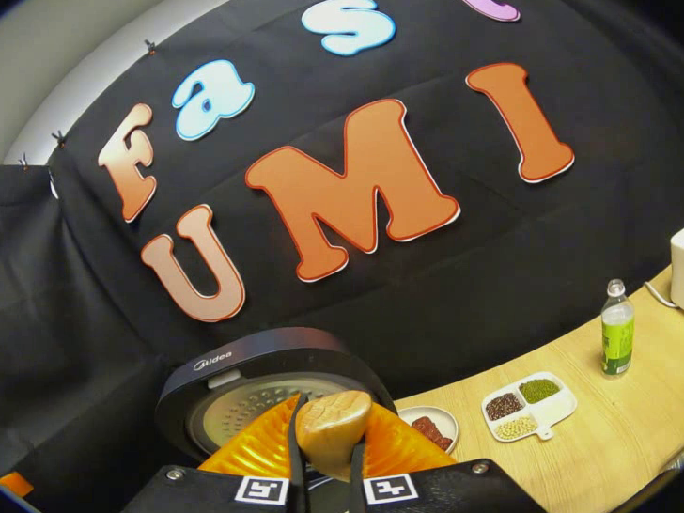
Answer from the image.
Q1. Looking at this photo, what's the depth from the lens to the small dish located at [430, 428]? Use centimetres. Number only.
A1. 48.6

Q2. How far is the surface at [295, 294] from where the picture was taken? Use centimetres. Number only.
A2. 68.6

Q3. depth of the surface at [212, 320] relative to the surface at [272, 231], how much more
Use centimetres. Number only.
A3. 11.8

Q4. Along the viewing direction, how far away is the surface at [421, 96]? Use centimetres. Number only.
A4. 53.0

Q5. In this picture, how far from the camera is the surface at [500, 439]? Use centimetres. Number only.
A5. 36.7

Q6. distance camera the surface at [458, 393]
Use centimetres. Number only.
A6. 58.2

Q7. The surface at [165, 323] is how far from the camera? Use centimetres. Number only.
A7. 83.2

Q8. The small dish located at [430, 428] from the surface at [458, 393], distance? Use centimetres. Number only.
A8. 13.4

